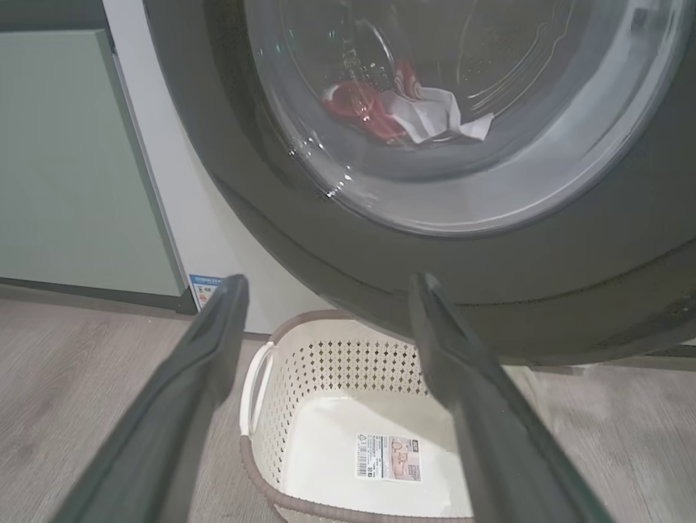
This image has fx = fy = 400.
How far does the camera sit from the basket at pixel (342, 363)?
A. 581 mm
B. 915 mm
A
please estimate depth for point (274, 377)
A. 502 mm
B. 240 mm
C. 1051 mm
A
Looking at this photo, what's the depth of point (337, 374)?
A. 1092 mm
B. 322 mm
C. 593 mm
C
